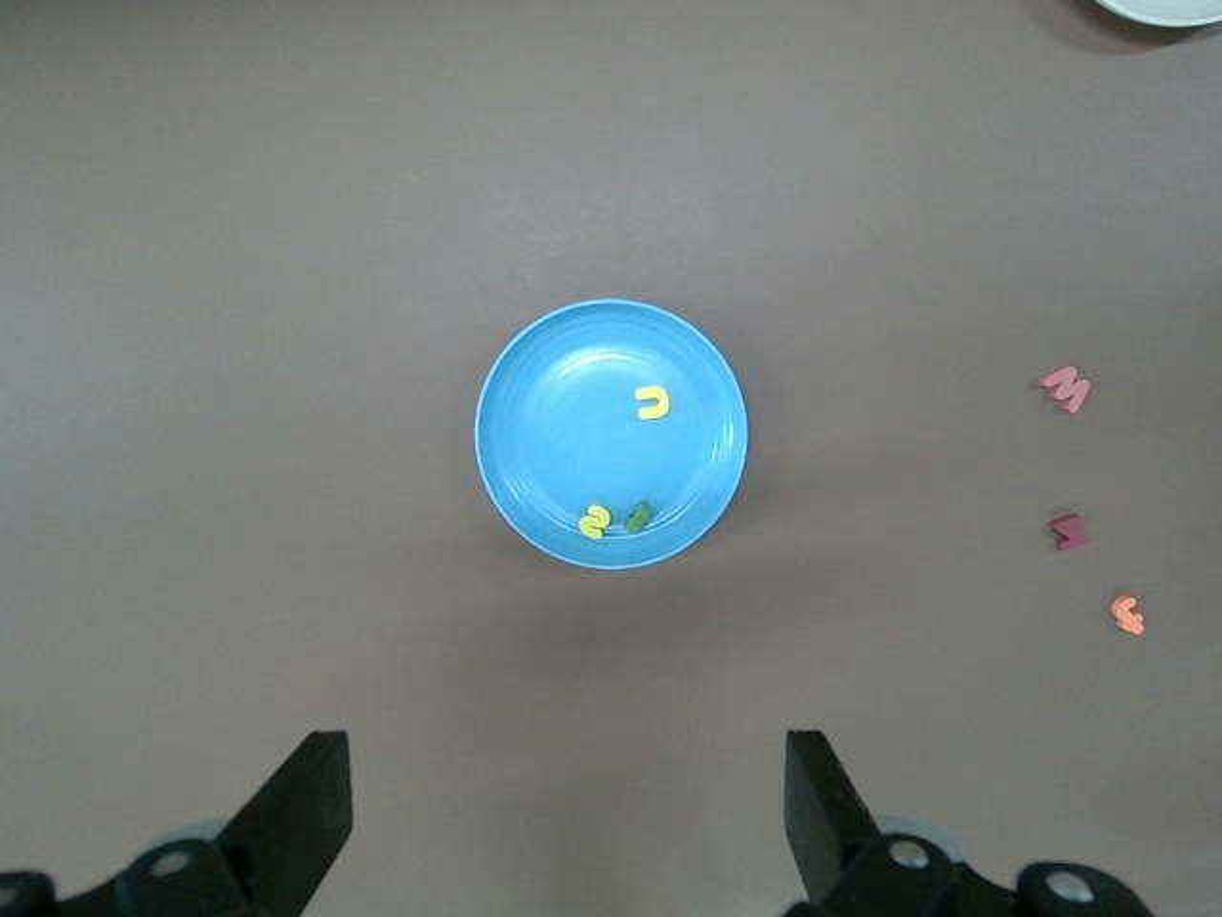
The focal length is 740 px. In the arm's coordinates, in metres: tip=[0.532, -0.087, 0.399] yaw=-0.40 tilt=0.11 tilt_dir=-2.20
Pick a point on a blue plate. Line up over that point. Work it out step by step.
Blue plate: at (566, 447)
Going straight down, the gripper lands at: (616, 446)
Gap right in the picture ~ -0.038 m
Gap up in the picture ~ -0.001 m
Picture right, in the arm's axes = (cos(yaw), sin(yaw)) = (cos(-0.40), sin(-0.40)) = (0.921, -0.389)
Picture up, in the arm's axes = (-sin(yaw), cos(yaw)) = (0.389, 0.921)
Move = gap right * picture right + gap up * picture up = -0.038 * (0.921, -0.389) + (-0.001) * (0.389, 0.921) = (-0.035, 0.014) m
Goal = tip + move = (0.532, -0.087) + (-0.035, 0.014) = (0.497, -0.073) m
Length of the move = sqrt((-0.035)**2 + 0.014**2) = 0.038 m
Lined up before moving (within 0.02 m)? 0.038 >= 0.02, so no
